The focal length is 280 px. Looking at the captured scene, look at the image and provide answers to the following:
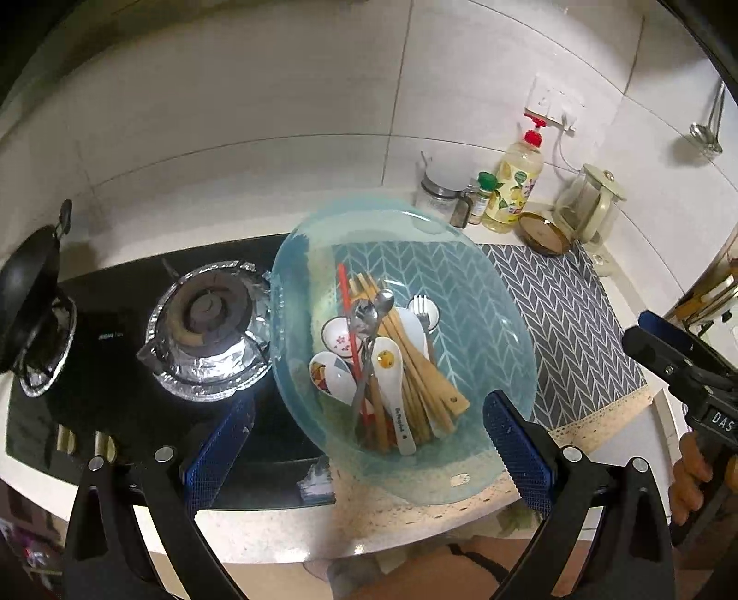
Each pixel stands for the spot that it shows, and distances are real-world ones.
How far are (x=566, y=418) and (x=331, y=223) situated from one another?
43.3 centimetres

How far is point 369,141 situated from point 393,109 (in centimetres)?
7.5

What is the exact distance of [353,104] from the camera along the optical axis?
371 millimetres

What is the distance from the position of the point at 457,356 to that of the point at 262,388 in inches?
9.99

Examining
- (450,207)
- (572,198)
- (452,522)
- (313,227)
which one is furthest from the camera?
(572,198)

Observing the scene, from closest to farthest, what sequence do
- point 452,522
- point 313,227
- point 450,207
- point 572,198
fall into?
point 452,522 → point 313,227 → point 450,207 → point 572,198

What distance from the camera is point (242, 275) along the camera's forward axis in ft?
1.296

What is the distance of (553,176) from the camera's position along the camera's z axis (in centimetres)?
54.6

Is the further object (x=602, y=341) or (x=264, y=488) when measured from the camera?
(x=602, y=341)

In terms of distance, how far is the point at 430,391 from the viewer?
0.976 feet

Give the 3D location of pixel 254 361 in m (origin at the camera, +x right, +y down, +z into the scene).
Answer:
(-0.139, 0.059, 0.322)

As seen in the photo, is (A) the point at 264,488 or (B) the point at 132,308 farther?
(B) the point at 132,308

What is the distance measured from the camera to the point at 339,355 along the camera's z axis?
327 mm

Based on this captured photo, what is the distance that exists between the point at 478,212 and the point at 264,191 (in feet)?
1.406

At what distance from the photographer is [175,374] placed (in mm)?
299

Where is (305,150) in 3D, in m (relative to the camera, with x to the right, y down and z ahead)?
(-0.109, -0.280, 0.424)

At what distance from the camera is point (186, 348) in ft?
0.968

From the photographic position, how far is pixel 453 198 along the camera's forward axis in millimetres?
454

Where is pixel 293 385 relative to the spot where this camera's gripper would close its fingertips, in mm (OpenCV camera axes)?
(-57, 20, 76)

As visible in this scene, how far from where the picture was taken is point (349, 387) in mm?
310

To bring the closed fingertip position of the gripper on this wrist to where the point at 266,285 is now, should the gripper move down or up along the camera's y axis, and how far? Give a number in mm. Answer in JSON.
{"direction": "up", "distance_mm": 75}

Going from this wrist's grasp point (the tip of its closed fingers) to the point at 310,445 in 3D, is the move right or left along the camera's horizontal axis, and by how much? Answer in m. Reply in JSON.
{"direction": "left", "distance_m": 0.062}

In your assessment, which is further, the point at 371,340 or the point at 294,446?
the point at 371,340

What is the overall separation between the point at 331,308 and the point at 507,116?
50.4 centimetres

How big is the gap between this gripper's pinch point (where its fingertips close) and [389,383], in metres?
0.188

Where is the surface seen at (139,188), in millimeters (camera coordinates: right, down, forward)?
(-434, -235, 366)

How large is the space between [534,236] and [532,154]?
8.13 inches
